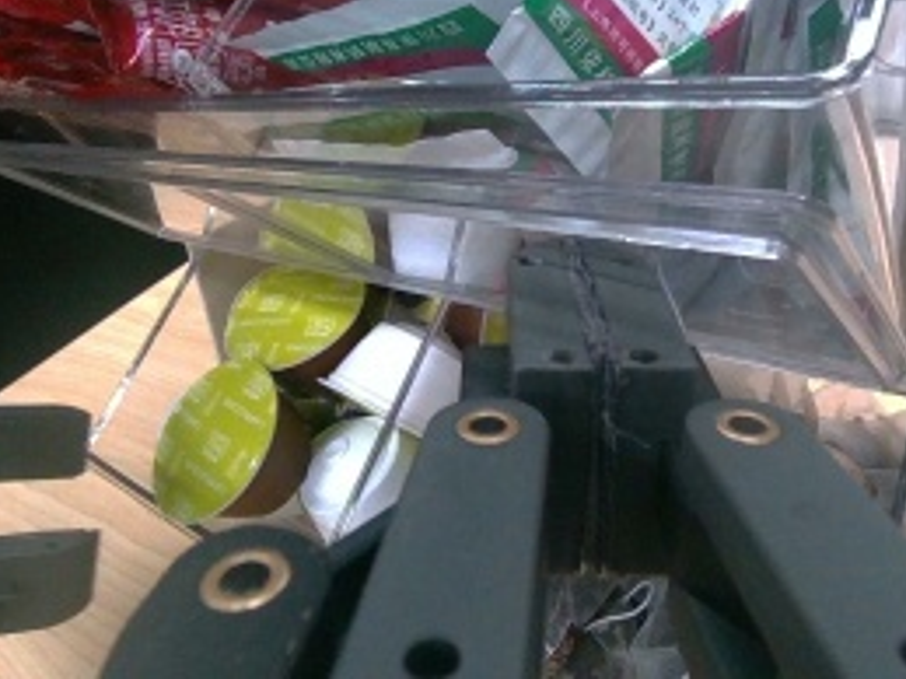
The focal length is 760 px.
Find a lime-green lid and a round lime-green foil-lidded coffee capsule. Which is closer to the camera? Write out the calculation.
Lime-green lid: at (215, 439), depth ≈ 23.6 cm
Round lime-green foil-lidded coffee capsule: at (299, 306), depth ≈ 26.5 cm
Depths: 23.6 < 26.5
Closer to the camera: lime-green lid
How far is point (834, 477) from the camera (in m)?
0.06
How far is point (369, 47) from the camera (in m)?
0.15
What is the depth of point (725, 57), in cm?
10.8
